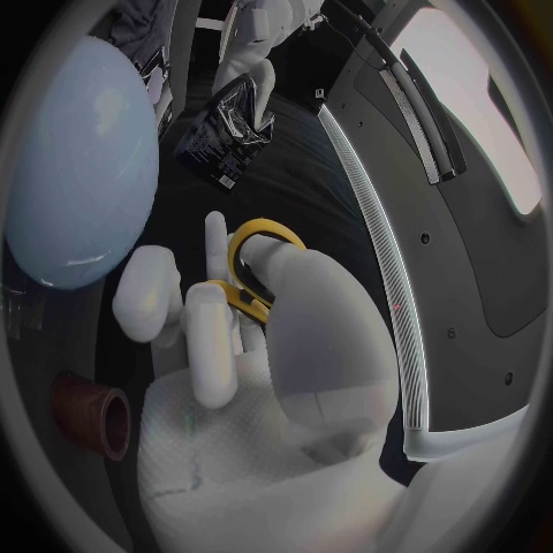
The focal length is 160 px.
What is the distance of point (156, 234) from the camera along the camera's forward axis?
0.55 metres

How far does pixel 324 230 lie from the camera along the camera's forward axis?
1062 mm

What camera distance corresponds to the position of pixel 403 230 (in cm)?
106.5

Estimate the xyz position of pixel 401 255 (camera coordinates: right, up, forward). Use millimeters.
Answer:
(1147, 145, 1095)

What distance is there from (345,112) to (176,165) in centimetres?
222.7

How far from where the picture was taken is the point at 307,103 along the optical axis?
1968 mm

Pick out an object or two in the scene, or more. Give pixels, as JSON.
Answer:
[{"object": "packet", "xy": [221, 129]}, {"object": "small brown cup", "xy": [92, 418]}]

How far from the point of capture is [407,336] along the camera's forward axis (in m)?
0.99

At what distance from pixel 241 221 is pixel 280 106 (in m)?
1.79

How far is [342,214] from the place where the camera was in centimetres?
126.7

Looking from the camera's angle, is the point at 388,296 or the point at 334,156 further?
the point at 334,156

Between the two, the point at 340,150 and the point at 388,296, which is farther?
the point at 340,150

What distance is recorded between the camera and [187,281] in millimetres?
565

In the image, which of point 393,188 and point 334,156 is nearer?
point 393,188

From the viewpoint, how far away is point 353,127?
149.2 centimetres

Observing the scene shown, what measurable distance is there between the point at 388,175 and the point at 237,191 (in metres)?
1.45

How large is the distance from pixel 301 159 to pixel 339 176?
0.56 metres

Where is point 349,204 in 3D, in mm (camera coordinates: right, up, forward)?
(788, 579, 1408)
